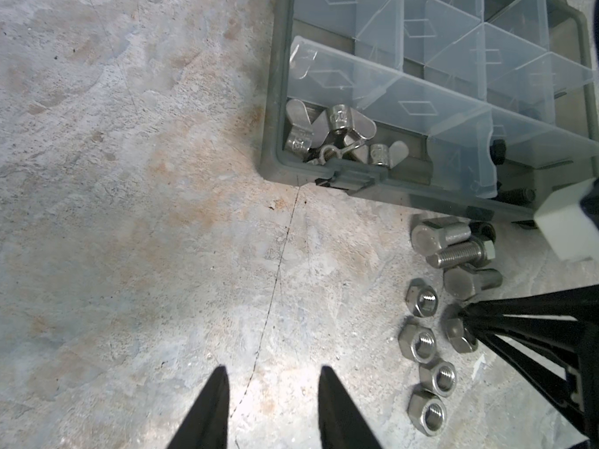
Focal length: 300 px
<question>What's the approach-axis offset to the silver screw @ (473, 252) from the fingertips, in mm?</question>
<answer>135</answer>
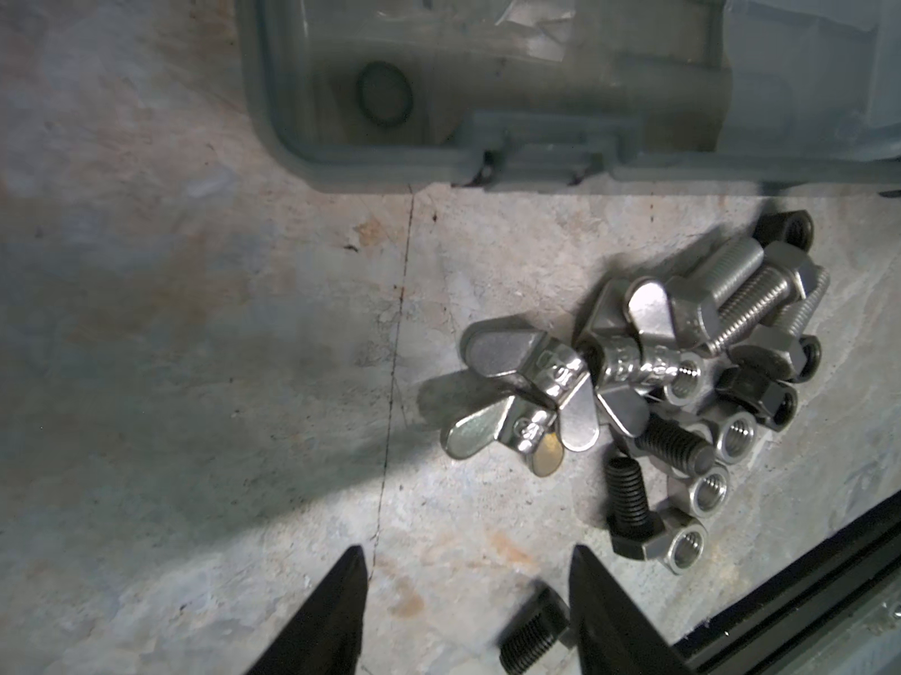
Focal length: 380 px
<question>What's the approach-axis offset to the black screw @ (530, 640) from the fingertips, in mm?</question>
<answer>23</answer>
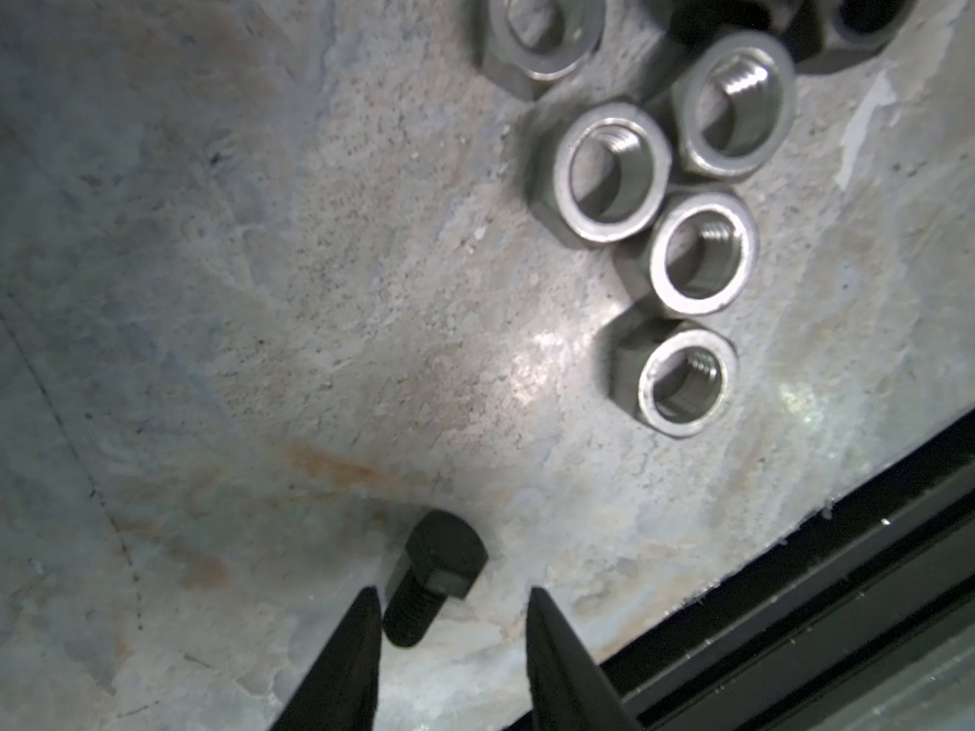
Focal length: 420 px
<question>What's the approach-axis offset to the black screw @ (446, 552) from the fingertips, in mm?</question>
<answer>7</answer>
